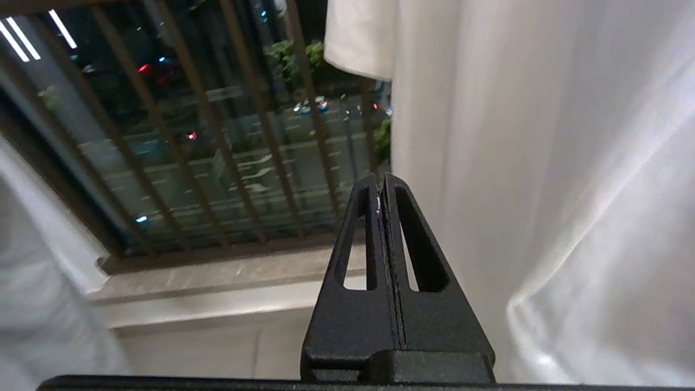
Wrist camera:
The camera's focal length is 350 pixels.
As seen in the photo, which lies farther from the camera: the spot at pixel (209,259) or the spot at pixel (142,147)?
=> spot at pixel (209,259)
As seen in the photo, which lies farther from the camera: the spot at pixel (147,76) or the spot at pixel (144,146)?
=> spot at pixel (144,146)
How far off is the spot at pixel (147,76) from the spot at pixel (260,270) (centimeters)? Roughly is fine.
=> 69
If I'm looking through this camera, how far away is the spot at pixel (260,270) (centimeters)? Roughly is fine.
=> 123
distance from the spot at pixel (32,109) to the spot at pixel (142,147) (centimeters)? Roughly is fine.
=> 27
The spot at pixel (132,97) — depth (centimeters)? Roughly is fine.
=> 88
